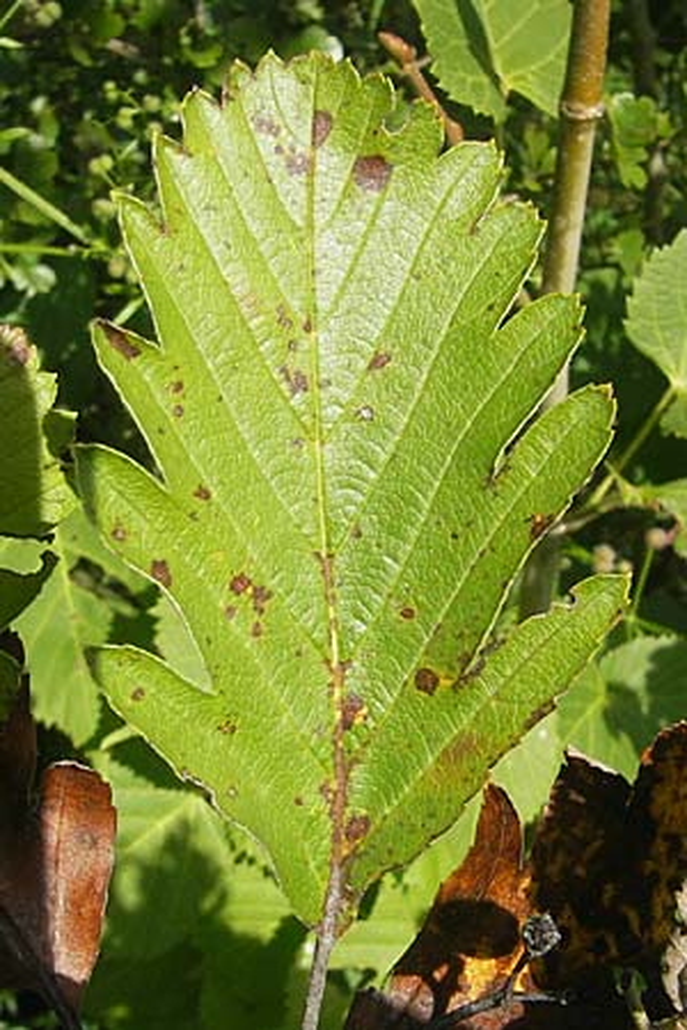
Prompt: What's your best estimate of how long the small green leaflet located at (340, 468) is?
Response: 8.2 centimeters

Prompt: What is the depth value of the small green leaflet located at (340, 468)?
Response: 22.7 centimeters

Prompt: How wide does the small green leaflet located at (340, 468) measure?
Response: 5.0 centimeters

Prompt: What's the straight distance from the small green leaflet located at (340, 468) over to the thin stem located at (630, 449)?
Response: 11.1 centimeters

